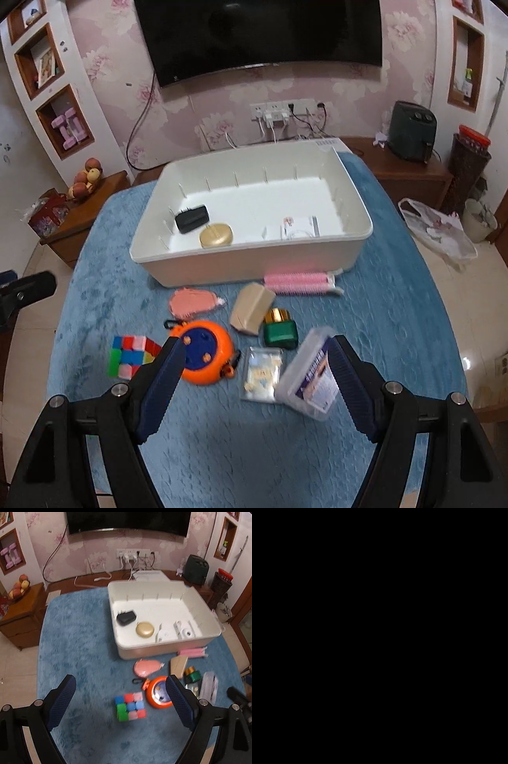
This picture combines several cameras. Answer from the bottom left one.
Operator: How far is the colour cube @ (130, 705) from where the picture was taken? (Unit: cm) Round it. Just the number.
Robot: 23
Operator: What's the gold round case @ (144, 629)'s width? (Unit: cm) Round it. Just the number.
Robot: 5
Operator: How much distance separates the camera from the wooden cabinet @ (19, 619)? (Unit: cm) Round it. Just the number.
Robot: 75
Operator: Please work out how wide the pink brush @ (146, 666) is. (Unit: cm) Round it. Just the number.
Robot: 4
